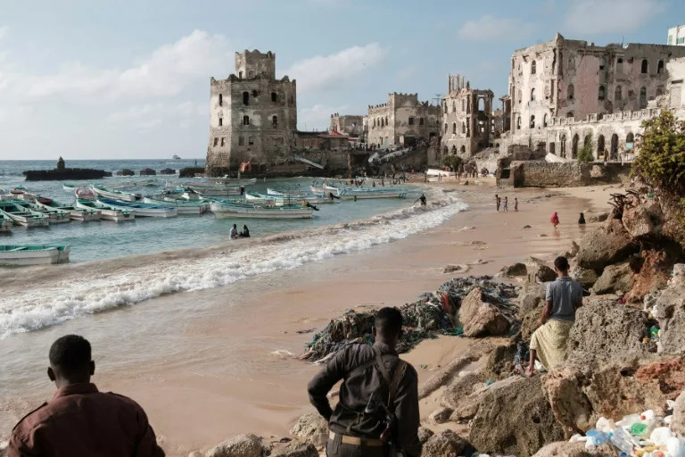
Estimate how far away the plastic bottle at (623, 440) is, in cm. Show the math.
Endpoints: (611, 432), (633, 453)
Actual size ≈ 22.3 cm
Apparent size = √((633 − 611)² + (453 − 432)²) = 30 px
Focal length ≈ 610 px
Depth = focal length × actual size ÷ apparent size = 610 × 22.3 ÷ 30 = 453.4 cm
